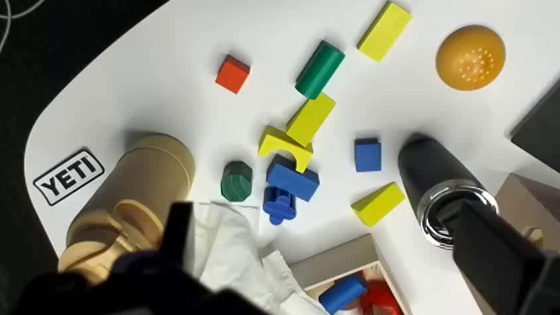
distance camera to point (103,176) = 62.4 centimeters
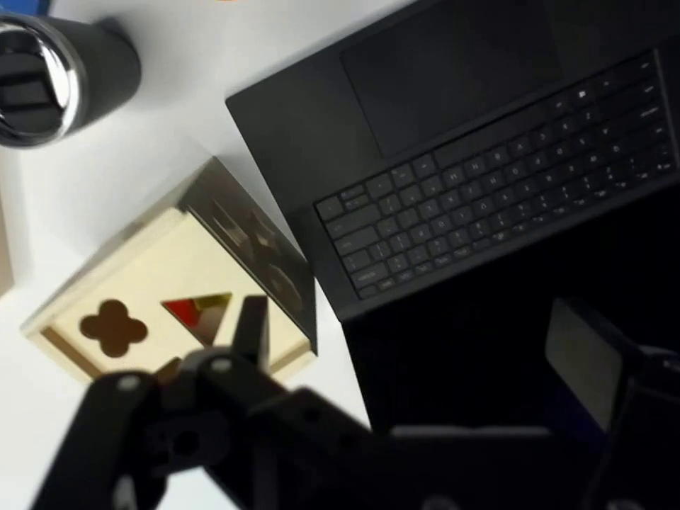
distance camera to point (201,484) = 56.5 centimeters
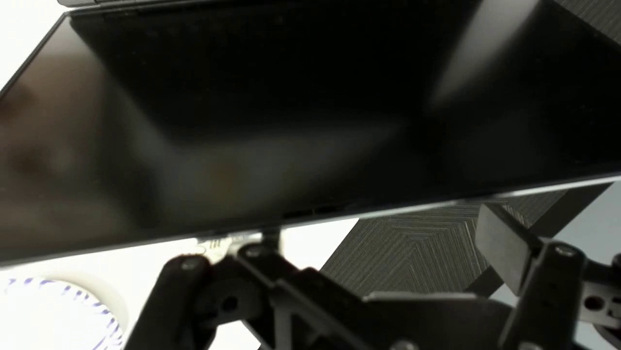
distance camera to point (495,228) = 14.3 centimeters
